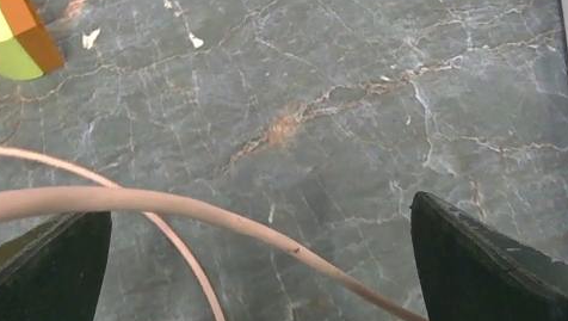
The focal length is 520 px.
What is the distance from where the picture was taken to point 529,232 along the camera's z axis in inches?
8.18

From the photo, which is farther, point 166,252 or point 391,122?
point 391,122

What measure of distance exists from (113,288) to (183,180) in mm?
48

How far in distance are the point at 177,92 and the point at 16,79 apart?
0.071 metres

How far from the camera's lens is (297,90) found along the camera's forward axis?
8.79 inches

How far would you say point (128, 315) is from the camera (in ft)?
0.626

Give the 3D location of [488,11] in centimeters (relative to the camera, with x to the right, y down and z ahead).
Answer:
(9.5, -7.0, 24.1)

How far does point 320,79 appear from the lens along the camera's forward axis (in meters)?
0.225

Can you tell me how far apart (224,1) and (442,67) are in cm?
10.3

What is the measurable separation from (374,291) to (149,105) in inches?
4.66

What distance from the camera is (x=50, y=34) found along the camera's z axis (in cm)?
22.7

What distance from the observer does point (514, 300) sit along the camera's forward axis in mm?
90

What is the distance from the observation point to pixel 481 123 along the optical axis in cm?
22.2

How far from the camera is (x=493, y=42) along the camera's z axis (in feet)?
0.772

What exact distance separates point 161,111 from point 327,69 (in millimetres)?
74

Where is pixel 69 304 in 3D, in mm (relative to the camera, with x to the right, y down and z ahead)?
(-49, 33, 116)

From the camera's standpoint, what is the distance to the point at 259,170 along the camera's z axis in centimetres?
21.1

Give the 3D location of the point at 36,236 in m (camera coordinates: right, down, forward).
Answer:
(-0.054, 0.017, 0.110)

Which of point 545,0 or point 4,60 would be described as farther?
point 545,0

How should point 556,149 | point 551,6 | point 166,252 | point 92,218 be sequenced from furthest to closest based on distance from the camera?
point 551,6, point 556,149, point 166,252, point 92,218

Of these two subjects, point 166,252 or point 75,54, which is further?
point 75,54

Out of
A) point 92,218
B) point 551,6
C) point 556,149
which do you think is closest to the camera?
point 92,218

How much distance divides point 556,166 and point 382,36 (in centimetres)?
9.2
